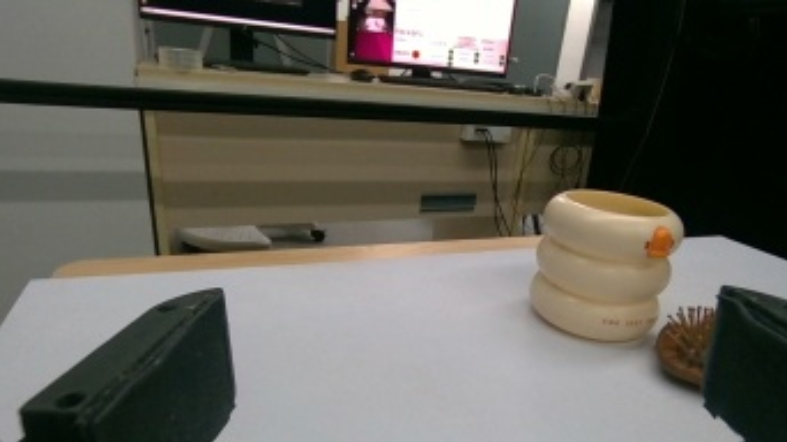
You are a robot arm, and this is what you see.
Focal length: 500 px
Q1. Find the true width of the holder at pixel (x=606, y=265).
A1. 3.8 in

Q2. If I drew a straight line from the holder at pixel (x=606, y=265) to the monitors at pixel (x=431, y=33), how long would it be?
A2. 65.8 in

